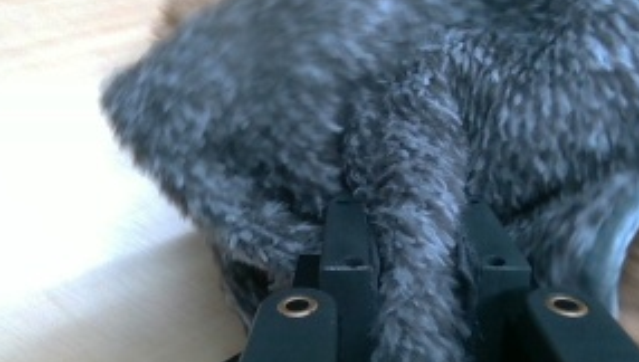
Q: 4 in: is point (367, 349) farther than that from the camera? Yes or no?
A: no
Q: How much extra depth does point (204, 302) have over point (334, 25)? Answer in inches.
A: 1.4 in
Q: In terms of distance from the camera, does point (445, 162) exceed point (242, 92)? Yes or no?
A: no
